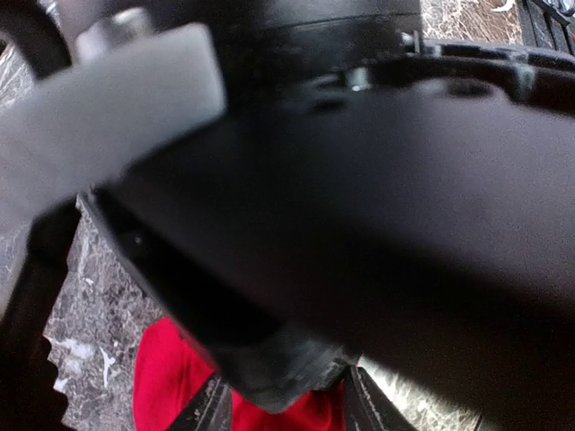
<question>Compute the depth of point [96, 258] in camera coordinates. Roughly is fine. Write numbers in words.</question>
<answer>four inches</answer>
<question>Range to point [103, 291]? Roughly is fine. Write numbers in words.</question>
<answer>four inches</answer>
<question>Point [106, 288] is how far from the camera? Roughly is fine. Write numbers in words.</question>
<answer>four inches</answer>
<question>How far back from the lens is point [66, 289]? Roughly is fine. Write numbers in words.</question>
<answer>four inches</answer>
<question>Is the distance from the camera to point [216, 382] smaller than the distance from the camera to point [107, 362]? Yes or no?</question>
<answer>yes</answer>
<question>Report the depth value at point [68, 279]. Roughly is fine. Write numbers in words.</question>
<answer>four inches</answer>
